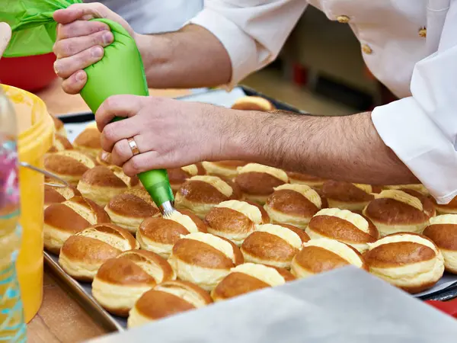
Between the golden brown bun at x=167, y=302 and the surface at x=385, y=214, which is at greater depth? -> The surface at x=385, y=214 is deeper.
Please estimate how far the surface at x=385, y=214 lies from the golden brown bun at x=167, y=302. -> They're about 1.2 ft apart.
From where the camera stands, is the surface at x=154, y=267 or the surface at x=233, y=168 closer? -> The surface at x=154, y=267 is in front.
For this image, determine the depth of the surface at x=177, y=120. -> Roughly 4.2 ft from the viewpoint.
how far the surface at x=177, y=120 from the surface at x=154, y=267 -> That's roughly 0.7 ft.
